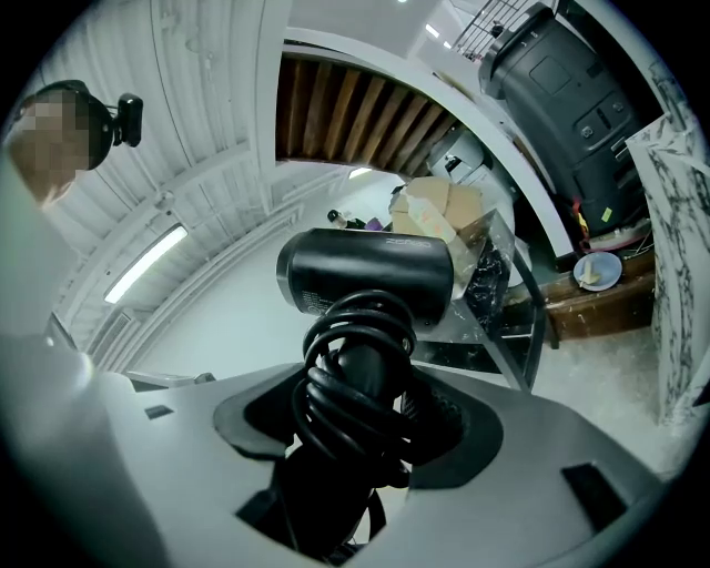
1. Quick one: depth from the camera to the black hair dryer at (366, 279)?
Around 10.8 centimetres.
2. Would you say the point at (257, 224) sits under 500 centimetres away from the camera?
Yes.
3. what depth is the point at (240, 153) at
Around 128.6 centimetres.
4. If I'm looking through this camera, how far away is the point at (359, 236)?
Around 11.7 centimetres.
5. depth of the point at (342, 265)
Around 11.0 centimetres.
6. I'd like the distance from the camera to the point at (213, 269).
Around 203.0 centimetres.
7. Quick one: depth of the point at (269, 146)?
Around 140.1 centimetres.
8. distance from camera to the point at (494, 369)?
Around 53.4 centimetres.
